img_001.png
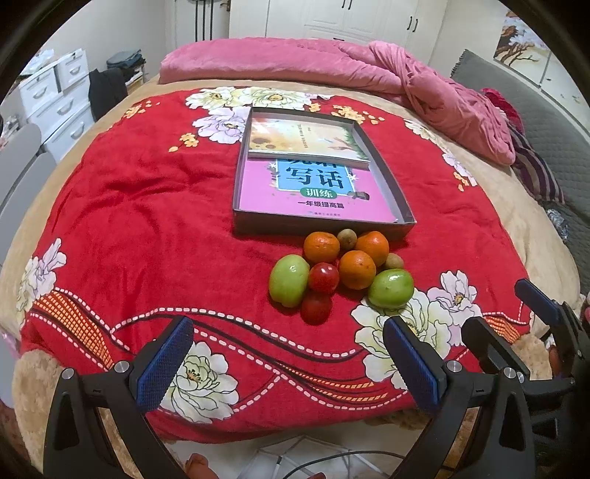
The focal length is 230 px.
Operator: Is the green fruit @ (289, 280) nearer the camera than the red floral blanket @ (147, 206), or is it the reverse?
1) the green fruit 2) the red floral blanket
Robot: 1) the green fruit
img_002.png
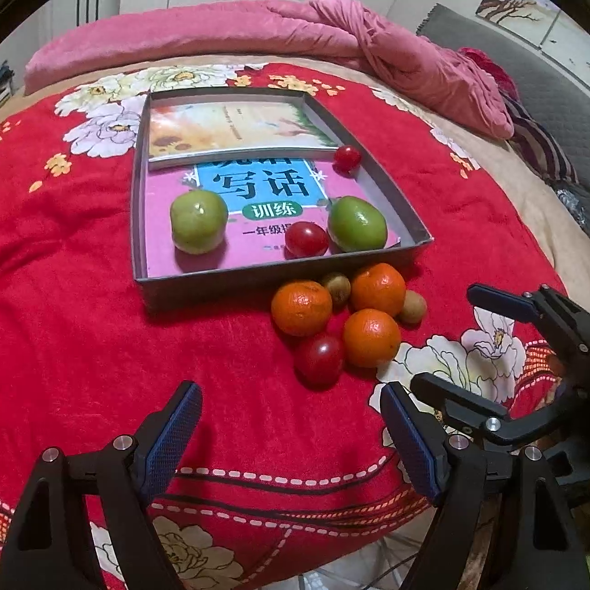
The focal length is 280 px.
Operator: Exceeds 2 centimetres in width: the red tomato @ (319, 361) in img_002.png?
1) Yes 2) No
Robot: 1) Yes
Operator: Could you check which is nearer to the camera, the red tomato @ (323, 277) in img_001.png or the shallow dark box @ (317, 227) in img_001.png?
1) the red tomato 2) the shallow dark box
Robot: 1) the red tomato
